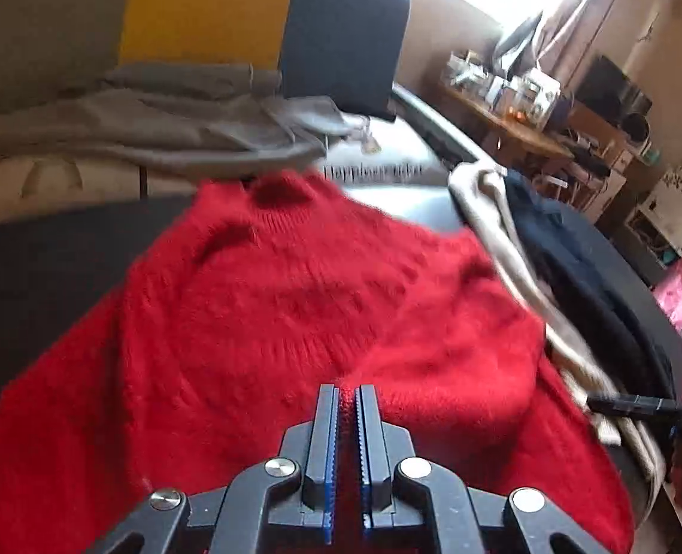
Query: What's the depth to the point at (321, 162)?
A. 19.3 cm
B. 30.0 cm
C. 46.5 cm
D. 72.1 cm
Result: D
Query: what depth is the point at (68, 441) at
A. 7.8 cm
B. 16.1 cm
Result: B
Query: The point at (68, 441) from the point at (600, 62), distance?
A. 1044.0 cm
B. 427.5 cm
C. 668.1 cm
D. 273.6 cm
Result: D
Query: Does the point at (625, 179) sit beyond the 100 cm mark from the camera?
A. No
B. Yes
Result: B
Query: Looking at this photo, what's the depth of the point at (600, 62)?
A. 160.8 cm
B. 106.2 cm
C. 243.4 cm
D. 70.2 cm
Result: A
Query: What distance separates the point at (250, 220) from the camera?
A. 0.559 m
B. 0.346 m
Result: B
